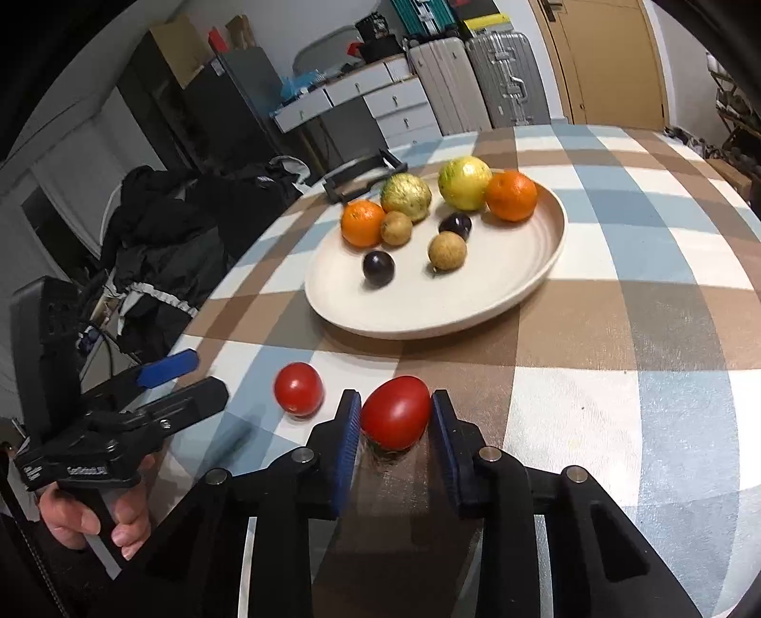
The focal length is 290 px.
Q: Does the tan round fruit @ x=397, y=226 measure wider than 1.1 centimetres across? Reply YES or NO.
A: YES
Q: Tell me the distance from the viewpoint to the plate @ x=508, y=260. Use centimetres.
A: 18 centimetres from the camera.
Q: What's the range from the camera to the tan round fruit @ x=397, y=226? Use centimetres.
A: 22 centimetres or so.
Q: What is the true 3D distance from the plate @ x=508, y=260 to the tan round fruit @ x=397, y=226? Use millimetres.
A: Roughly 91 millimetres.
